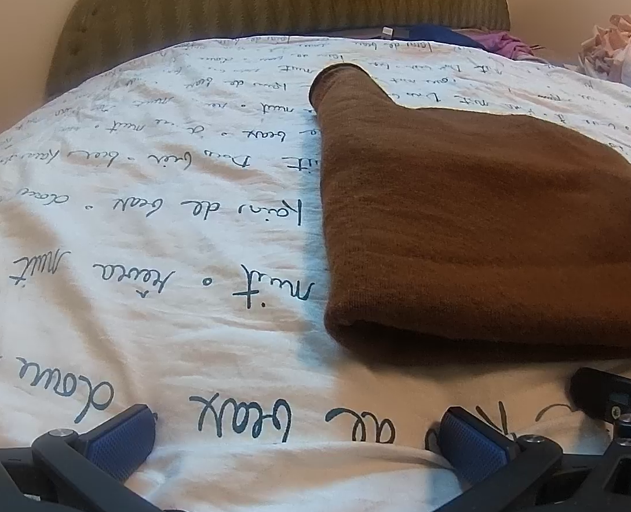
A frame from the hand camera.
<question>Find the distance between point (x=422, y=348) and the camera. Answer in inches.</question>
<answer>6.2 inches</answer>
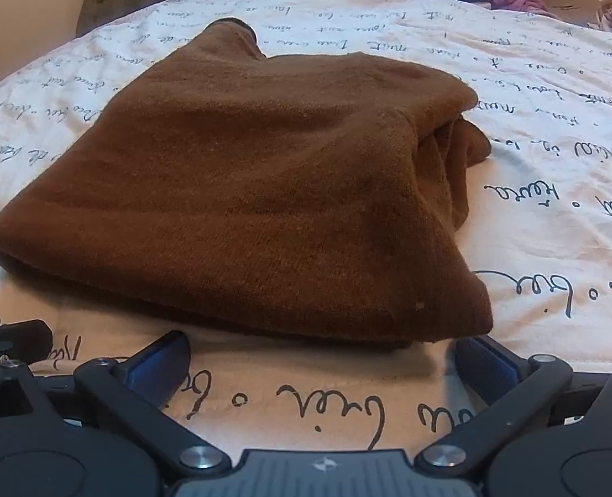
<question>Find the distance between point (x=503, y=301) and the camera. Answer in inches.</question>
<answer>5.8 inches</answer>
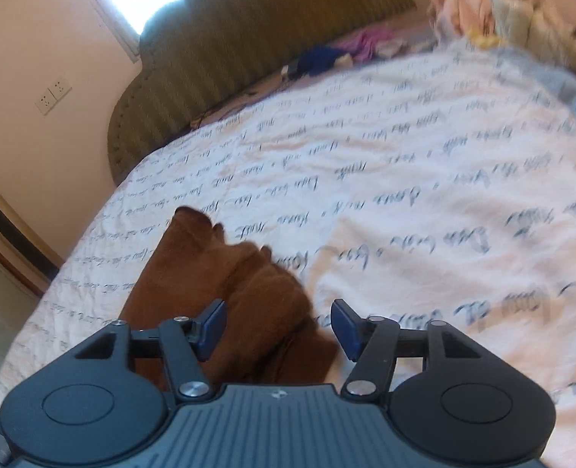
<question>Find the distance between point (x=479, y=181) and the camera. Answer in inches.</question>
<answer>8.4 inches</answer>
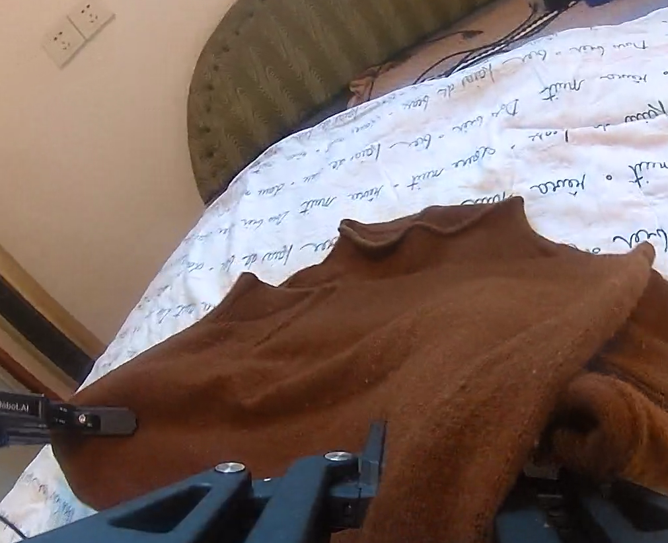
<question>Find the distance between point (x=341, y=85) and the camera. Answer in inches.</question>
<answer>41.7 inches</answer>
